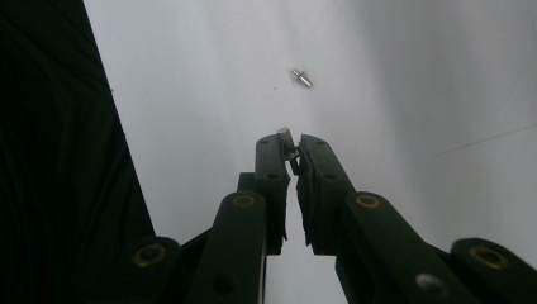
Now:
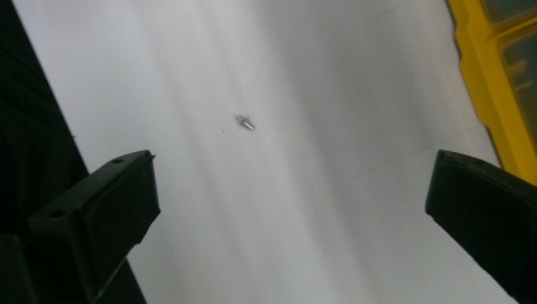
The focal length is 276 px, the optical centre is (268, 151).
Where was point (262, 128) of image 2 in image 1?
[322, 85]
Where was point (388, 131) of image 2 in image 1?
[490, 92]
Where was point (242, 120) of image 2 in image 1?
[298, 75]
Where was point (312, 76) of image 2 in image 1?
[388, 22]
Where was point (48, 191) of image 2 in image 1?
[89, 158]
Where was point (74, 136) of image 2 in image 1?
[112, 90]
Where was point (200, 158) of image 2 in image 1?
[246, 119]
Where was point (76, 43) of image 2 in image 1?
out of view
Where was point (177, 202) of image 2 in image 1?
[217, 169]
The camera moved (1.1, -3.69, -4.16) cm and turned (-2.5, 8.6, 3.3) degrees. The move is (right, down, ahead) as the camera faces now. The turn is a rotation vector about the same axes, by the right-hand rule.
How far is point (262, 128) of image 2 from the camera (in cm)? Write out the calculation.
In image 1: (322, 85)
Lens distortion: small
With the camera's turn undone = (322, 85) rotated by (2.5, -8.6, -3.3) degrees = (276, 72)
Disparity in y = 72 − 128 = -56 px
Pixels from centre = 72 − 151 = -79 px
Depth = (focal length × move down − pixels from centre × move ahead) ÷ disparity = (276 × (-3.69) − (-79) × (-4.16)) ÷ (-56) = (-1018.44 − 328.64) ÷ (-56) = -1347.08 ÷ (-56) = 24.1 cm
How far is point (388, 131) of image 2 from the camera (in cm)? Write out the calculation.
In image 1: (490, 92)
Lens distortion: small
With the camera's turn undone = (490, 92) rotated by (2.5, -8.6, -3.3) degrees = (427, 75)
Disparity in y = 75 − 131 = -56 px
Pixels from centre = 75 − 151 = -76 px
Depth = (focal length × move down − pixels from centre × move ahead) ÷ disparity = (276 × (-3.69) − (-76) × (-4.16)) ÷ (-56) = (-1018.44 − 316.16) ÷ (-56) = -1334.6 ÷ (-56) = 23.8 cm
